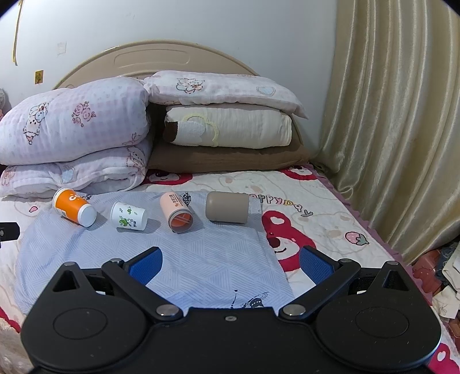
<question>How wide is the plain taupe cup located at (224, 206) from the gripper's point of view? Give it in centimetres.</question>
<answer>7.5</answer>
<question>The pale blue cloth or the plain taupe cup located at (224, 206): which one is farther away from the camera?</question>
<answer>plain taupe cup</answer>
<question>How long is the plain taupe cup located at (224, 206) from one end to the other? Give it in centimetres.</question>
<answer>10.7</answer>
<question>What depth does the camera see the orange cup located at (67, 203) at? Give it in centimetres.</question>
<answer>45.8</answer>
